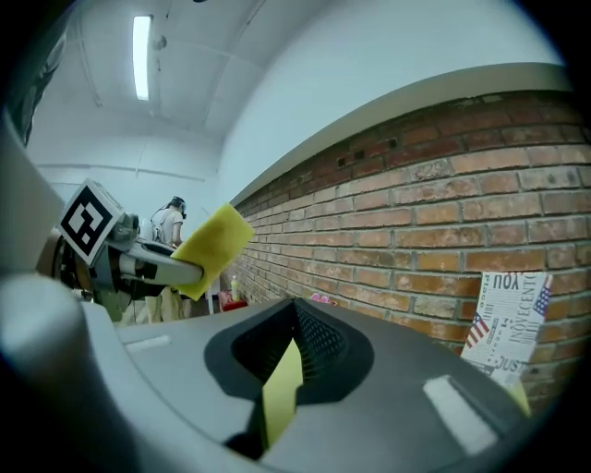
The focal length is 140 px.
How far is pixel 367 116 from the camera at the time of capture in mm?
311

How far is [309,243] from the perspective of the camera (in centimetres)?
59.8

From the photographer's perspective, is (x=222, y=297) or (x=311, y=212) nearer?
(x=311, y=212)

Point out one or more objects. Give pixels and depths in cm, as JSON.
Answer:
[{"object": "sponge", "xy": [212, 248], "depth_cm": 19.2}]

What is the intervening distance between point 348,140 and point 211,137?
3035 mm

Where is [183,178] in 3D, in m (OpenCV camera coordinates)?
(-1.980, -0.959, 1.965)

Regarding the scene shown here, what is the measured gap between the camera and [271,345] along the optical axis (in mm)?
77

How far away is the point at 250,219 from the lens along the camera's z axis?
3.792 feet

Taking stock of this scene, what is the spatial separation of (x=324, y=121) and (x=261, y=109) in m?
0.832

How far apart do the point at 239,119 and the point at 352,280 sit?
2101mm

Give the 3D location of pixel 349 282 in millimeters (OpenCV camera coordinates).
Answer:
(182, 166, 443)

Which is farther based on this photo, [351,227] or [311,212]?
[311,212]

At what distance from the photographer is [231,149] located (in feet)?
4.895

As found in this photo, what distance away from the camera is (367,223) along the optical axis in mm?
410

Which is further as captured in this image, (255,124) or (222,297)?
(222,297)

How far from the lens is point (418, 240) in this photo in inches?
11.57

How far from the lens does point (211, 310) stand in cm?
148.1

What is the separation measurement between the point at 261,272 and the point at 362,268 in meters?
0.715
